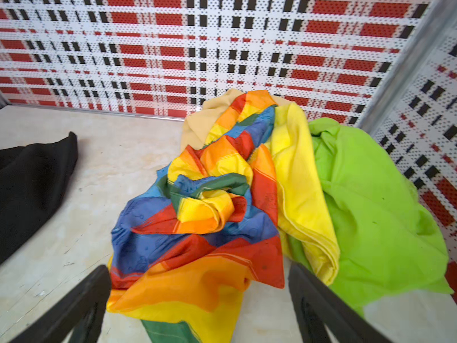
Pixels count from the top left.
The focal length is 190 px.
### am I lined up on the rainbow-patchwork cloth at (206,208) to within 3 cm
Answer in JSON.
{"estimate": false}

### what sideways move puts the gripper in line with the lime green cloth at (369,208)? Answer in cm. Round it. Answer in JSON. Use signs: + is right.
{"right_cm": 21}

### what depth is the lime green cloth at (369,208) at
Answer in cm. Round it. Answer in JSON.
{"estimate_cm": 24}

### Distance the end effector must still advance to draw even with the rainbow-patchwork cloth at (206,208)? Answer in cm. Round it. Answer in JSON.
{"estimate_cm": 13}

